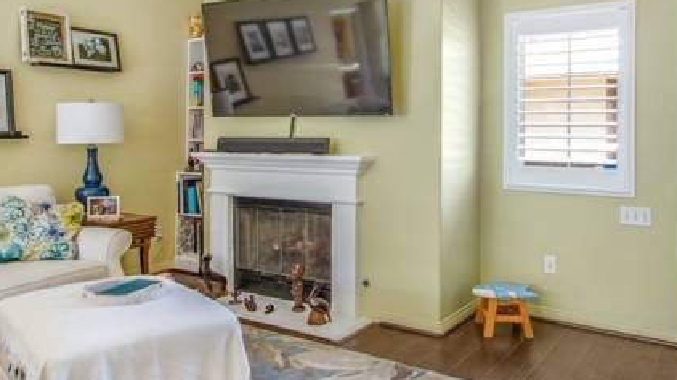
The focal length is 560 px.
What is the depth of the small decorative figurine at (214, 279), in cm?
412.1
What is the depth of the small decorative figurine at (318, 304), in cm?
349.4
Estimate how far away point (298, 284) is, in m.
3.705
